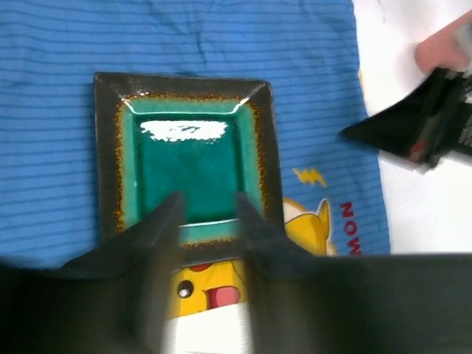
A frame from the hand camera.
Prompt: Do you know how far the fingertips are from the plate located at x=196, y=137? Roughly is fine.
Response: About 10 inches straight-line.

